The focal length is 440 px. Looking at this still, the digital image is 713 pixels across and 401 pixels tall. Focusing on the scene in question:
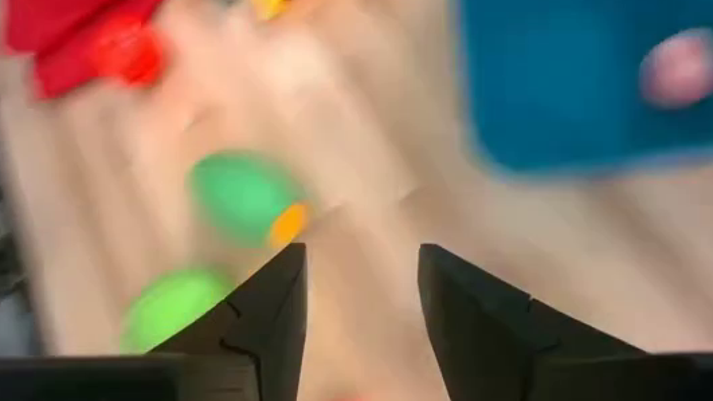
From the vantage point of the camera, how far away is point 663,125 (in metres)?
0.231

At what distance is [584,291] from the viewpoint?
0.772 ft

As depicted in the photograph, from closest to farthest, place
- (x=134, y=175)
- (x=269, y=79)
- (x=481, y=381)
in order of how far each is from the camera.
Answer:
(x=481, y=381), (x=269, y=79), (x=134, y=175)

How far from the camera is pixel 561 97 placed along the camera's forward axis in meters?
0.248

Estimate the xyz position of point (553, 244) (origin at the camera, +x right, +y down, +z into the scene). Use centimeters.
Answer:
(10.6, 2.4, 24.3)

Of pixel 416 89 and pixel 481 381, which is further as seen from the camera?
pixel 416 89

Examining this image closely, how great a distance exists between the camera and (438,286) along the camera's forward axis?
0.310 feet

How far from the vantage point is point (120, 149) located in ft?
1.178

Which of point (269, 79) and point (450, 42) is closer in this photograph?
point (450, 42)

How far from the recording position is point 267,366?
6.2 centimetres

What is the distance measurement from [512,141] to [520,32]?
6.6cm

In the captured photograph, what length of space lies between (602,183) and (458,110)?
8.7 cm

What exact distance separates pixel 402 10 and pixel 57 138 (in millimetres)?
335

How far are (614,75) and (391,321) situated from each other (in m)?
0.185

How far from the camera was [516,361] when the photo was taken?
66 millimetres

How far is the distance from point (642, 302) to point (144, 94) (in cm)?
37.6

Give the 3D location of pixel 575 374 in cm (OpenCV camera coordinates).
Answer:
(2.6, 2.1, 5.4)

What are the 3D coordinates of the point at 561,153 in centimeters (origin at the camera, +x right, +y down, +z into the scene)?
(11.2, -2.6, 24.5)

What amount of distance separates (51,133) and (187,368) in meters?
0.459

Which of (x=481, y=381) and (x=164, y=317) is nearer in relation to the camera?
(x=481, y=381)

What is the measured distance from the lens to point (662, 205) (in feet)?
0.748

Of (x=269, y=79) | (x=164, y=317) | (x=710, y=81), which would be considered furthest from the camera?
(x=269, y=79)

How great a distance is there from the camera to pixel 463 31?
0.887 ft
